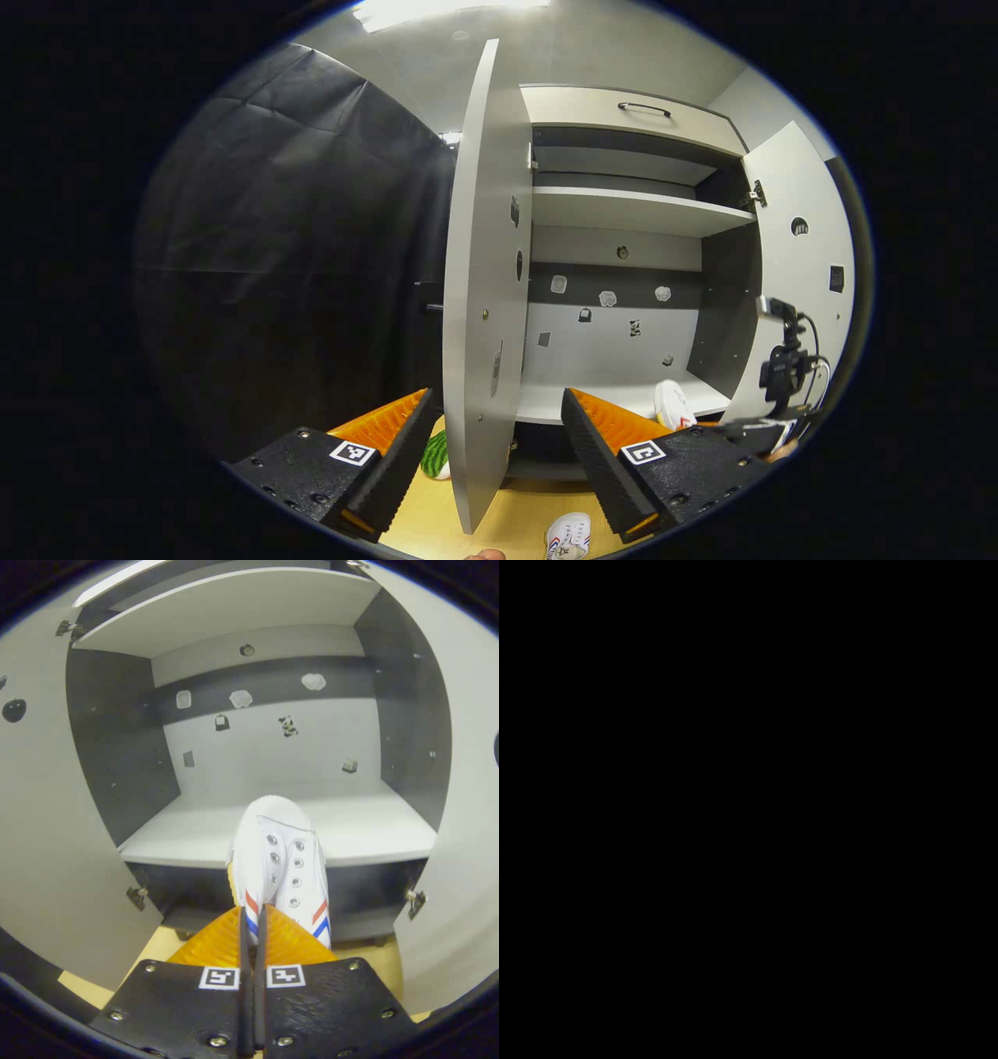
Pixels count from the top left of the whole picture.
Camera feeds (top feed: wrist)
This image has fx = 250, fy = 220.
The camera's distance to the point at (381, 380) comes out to 62cm.
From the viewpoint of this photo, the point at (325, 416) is 42cm away.
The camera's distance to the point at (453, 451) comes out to 13cm.
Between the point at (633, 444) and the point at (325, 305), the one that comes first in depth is the point at (633, 444).
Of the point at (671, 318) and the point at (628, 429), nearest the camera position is the point at (628, 429).
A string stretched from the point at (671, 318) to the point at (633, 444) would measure 58cm.
